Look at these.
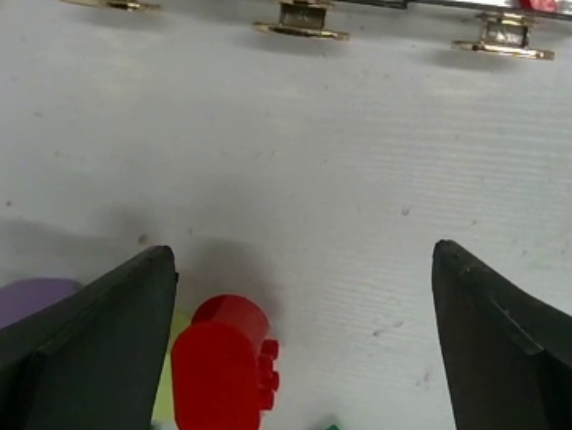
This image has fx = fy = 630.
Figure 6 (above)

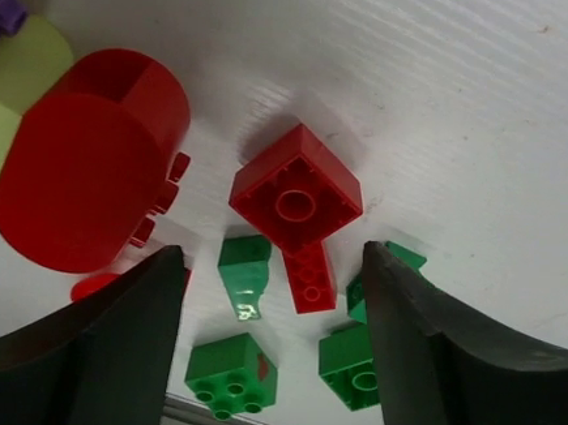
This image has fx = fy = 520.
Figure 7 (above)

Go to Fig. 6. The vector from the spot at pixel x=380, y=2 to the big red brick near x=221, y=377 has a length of 6.6 inches.
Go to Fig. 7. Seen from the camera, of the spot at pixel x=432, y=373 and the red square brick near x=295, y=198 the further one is the red square brick near x=295, y=198.
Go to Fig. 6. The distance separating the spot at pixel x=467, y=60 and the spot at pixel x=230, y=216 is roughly 5.2 inches.
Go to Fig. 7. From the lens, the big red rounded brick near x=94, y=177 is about 5.4 inches away.
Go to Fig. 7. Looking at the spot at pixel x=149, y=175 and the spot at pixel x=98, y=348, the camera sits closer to the spot at pixel x=98, y=348.
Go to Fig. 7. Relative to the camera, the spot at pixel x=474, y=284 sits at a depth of 8.5 inches.
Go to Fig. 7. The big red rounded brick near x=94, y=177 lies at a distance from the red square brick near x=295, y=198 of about 2.6 inches.
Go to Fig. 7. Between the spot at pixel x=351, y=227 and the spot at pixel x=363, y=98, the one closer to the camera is the spot at pixel x=363, y=98.
